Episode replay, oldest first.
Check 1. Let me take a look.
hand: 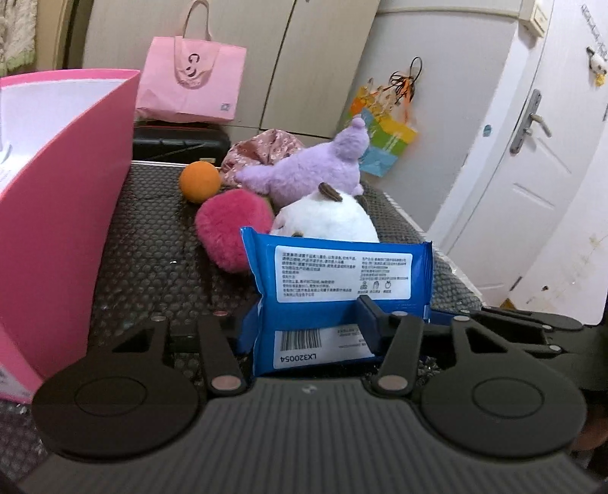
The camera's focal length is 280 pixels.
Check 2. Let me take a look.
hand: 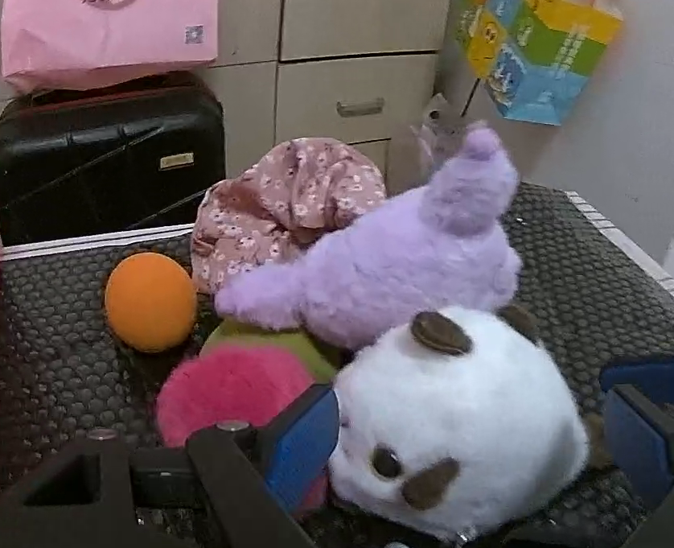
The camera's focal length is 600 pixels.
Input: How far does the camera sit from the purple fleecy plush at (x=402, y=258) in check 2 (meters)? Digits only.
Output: 0.178
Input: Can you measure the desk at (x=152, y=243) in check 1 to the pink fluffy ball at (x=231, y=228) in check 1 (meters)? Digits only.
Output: 0.072
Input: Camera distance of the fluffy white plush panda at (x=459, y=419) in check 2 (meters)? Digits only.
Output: 0.156
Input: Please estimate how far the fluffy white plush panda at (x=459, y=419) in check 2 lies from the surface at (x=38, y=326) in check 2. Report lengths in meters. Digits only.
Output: 0.203
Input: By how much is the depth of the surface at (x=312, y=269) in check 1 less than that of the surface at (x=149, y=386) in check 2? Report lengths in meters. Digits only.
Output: 0.086
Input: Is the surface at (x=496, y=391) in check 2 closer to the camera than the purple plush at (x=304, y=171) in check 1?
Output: Yes
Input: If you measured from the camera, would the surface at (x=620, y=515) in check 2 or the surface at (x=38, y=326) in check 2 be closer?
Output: surface at (x=620, y=515) in check 2
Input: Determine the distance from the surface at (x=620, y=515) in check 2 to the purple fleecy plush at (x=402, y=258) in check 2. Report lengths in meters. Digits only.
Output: 0.127
